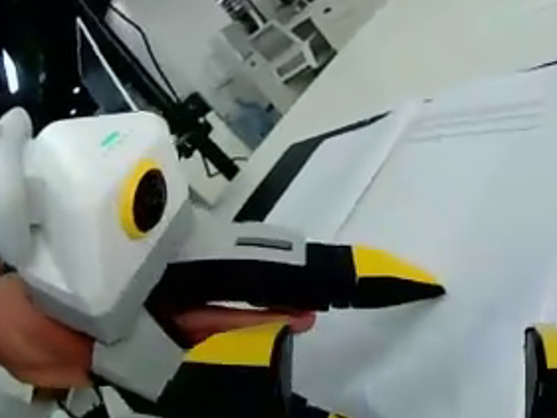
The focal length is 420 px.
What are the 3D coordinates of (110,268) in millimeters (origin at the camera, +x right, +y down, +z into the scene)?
(-57, 21, 132)

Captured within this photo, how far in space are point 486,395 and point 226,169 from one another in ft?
2.401

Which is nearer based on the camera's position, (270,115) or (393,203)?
(393,203)

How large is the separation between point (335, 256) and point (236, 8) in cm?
572.2

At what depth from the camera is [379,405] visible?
17.4cm

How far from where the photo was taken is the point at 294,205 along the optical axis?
1.454 ft

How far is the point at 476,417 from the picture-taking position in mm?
133

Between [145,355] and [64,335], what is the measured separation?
4.0cm

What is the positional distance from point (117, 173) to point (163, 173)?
0.025 meters

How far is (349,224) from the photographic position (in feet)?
1.028

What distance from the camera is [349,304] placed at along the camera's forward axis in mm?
199

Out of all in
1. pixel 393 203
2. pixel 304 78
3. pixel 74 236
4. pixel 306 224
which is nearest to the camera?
pixel 74 236

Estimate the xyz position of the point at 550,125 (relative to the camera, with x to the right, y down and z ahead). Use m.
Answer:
(0.162, -0.048, 0.211)

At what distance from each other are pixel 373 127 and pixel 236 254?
280 millimetres

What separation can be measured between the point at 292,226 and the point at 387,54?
1.199 feet

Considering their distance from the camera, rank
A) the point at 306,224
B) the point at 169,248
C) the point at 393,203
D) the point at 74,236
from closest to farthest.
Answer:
the point at 74,236 < the point at 169,248 < the point at 393,203 < the point at 306,224

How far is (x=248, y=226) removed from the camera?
0.209 m

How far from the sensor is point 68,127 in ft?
0.463

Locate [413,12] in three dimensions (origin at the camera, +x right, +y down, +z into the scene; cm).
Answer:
(24.2, -37.1, 69.9)

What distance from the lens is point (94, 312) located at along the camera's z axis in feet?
0.430

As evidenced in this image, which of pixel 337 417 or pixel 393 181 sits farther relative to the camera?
pixel 393 181

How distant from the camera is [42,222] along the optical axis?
5.11 inches

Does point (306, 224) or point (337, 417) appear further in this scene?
point (306, 224)
